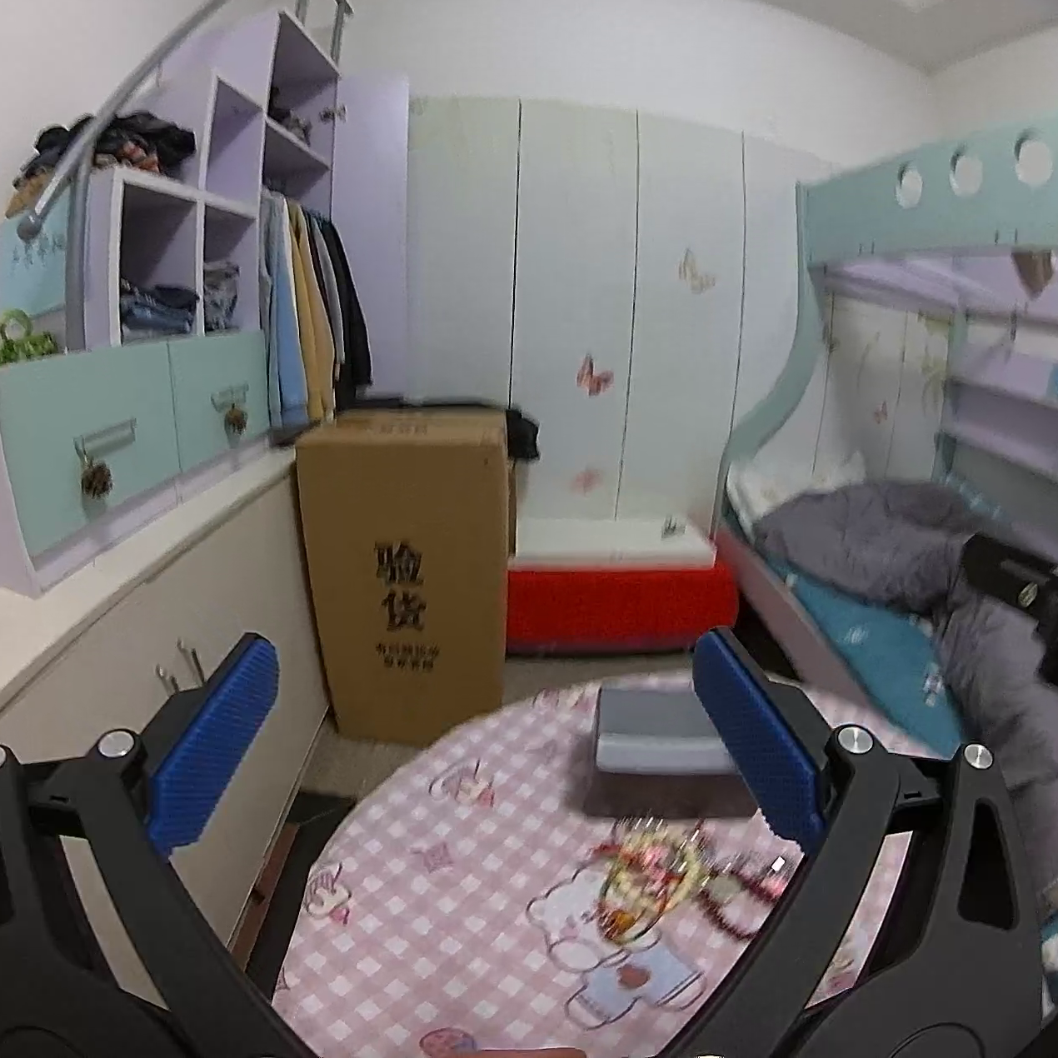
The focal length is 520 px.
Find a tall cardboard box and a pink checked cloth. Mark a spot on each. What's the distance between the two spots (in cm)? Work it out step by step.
Tall cardboard box: pixel (405, 499), depth ≈ 103.7 cm
Pink checked cloth: pixel (446, 931), depth ≈ 23.9 cm
Gap in the image plane ≈ 29.9 cm
Depth gap = 103.7 - 23.9 = 79.8 cm
Straight-line distance = √(gap in the image plane² + depth gap²) = √(29.9² + 79.8²) = 85.2 cm
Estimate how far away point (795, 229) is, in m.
1.421
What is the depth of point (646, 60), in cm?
127.3
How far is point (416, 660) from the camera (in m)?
1.168
